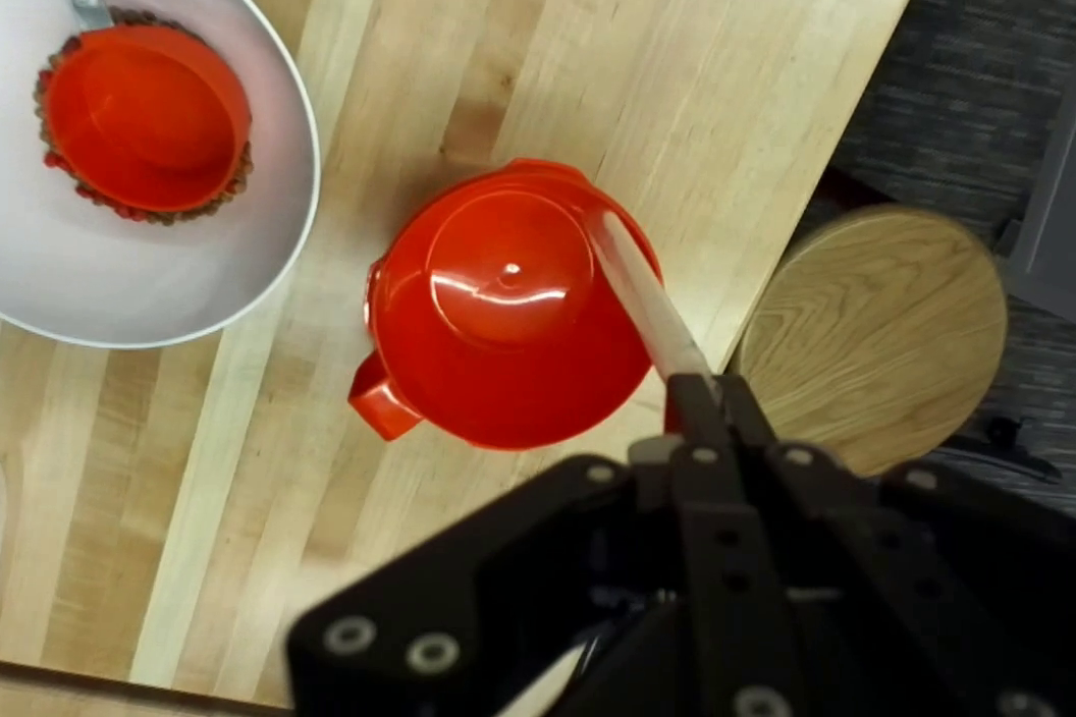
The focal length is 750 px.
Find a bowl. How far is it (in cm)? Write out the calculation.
Position in the image: (507, 401)
Opposite edges: (494, 449), (523, 159)
Size in the image = sqrt((523 - 494)^2 + (449 - 159)^2) = 291 px
True size: about 14.9 cm
Distance = focal length * true size / size in the image = 750 * 14.9 / 291 = 38.4 cm
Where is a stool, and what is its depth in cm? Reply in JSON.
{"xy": [874, 341], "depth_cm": 83.6}
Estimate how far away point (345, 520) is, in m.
0.47
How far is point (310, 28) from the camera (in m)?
0.37
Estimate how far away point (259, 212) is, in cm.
35.8
